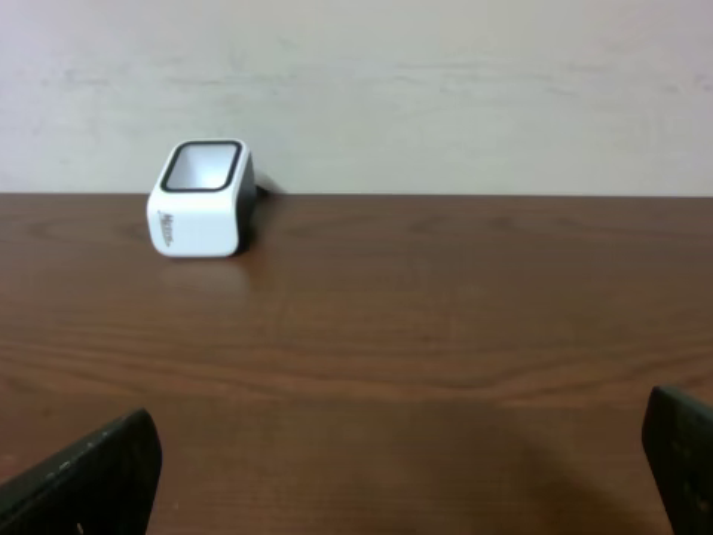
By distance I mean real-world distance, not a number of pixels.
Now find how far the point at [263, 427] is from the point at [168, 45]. 18.0 inches
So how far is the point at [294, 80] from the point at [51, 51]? 11.2 inches
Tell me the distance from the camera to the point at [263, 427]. 12.3 inches
